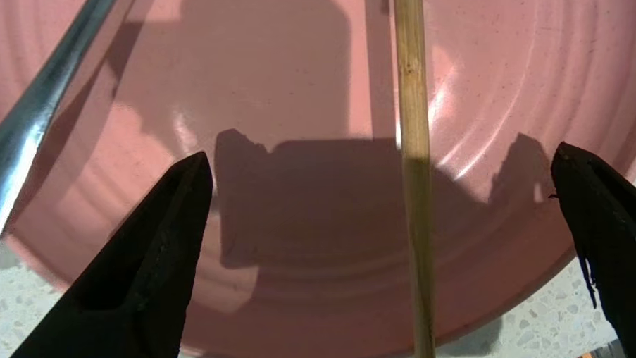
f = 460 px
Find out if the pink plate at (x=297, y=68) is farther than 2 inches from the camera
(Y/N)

Y

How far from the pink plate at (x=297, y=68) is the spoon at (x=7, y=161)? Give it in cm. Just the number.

8

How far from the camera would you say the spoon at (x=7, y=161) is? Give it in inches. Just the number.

5

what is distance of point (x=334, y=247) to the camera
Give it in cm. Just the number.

15

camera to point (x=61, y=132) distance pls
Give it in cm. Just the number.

15

